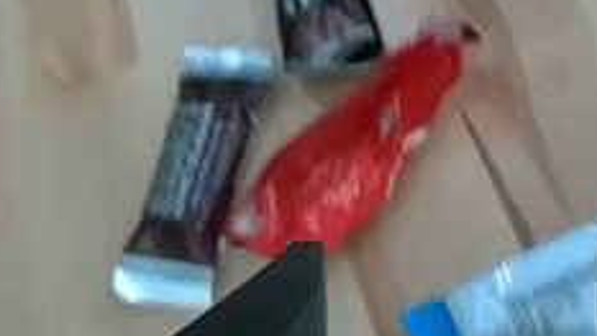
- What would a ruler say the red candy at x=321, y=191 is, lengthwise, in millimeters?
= 76
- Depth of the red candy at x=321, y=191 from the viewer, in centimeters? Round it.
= 22
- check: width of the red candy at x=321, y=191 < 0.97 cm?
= No
